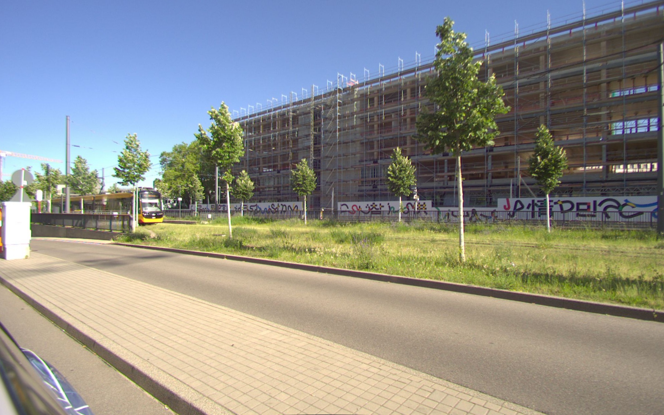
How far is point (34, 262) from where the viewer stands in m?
10.1

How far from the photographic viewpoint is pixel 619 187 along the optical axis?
106ft

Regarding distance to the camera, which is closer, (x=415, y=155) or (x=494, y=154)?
(x=494, y=154)

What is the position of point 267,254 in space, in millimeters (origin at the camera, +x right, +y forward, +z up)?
(-1926, 11262, -1514)

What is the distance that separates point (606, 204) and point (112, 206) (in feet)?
156

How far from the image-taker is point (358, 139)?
170ft

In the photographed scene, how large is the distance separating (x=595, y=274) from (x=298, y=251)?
7.87 m

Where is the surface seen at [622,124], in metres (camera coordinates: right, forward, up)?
(32.06, 37.38, 8.65)

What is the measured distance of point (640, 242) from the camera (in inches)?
628

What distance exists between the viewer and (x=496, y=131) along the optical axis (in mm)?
8607

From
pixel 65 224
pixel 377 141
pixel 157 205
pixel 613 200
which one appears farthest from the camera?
pixel 377 141

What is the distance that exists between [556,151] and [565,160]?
0.76 meters

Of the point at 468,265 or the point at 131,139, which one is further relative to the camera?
the point at 131,139

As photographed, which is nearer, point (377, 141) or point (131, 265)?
point (131, 265)

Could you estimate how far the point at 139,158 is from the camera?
2137cm

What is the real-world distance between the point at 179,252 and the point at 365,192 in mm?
39763

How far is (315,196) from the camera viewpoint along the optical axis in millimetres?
57906

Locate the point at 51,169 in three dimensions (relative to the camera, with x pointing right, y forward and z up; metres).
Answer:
(-27.58, 34.51, 3.54)

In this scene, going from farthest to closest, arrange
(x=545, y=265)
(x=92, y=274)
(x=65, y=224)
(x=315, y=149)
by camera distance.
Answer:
(x=315, y=149) > (x=65, y=224) > (x=545, y=265) > (x=92, y=274)

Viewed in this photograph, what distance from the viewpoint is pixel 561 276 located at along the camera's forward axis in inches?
275

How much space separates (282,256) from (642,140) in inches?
1505

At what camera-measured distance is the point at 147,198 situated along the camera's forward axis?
1346 inches

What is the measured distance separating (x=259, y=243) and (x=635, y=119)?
122ft
